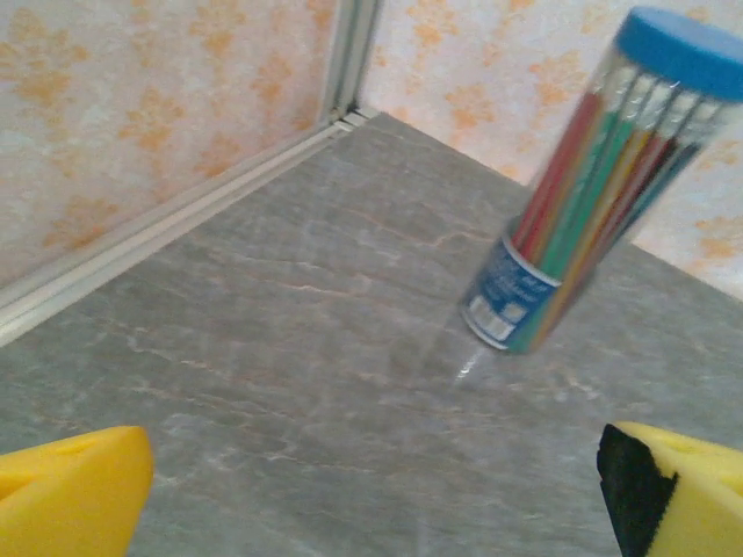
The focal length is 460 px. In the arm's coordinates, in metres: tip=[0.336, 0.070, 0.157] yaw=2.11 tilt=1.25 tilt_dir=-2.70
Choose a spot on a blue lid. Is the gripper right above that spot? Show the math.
Blue lid: pixel (685, 52)
Where the gripper would land: below the image
Gap right in the image ≈ 0.120 m
Gap up in the image ≈ 0.156 m
Image right, in the arm's axes = (cos(yaw), sin(yaw)) = (cos(2.11), sin(2.11)) = (-0.513, 0.858)
Image up, in the arm's axes = (-sin(yaw), cos(yaw)) = (-0.858, -0.513)
Move = gap right · image right + gap up · image up = 0.120 · (-0.513, 0.858) + 0.156 · (-0.858, -0.513) = (-0.195, 0.023) m
Target = tip + move = (0.336, 0.070) + (-0.195, 0.023) = (0.141, 0.093) m
Length of the move = √((-0.195)² + 0.023²) = 0.196 m
Lined up (within 0.02 m)? 0.196 ≥ 0.02, so no
